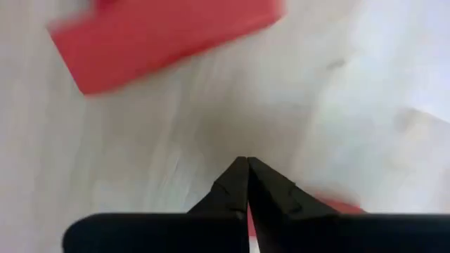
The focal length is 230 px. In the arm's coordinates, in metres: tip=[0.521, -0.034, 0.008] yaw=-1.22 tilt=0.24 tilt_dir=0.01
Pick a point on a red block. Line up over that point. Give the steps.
Red block: pixel (125, 41)
Where the gripper would land: (244, 159)
Gap right in the image ~ -0.056 m
Gap up in the image ~ 0.058 m
Image right, in the arm's axes = (cos(yaw), sin(yaw)) = (cos(-1.22), sin(-1.22)) = (0.344, -0.939)
Image up, in the arm's axes = (-sin(yaw), cos(yaw)) = (0.939, 0.344)
Move = gap right * image right + gap up * image up = -0.056 * (0.344, -0.939) + 0.058 * (0.939, 0.344) = (0.035, 0.073) m
Target = tip + move = (0.521, -0.034) + (0.035, 0.073) = (0.556, 0.039) m
Distance to move = sqrt(0.035**2 + 0.073**2) = 0.081 m
Lined up before moving (within 0.02 m)? 0.081 >= 0.02, so no
